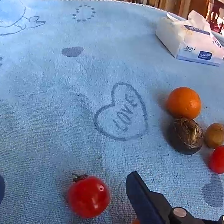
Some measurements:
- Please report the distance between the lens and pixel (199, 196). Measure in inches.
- ~5.8 in
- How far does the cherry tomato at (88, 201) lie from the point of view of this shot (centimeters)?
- ~10.8 cm
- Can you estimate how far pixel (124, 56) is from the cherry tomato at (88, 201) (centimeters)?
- ~21.5 cm
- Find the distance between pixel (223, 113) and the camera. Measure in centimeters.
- ~23.3 cm
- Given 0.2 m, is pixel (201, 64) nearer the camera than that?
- nope
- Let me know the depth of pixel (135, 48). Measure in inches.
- ~11.6 in
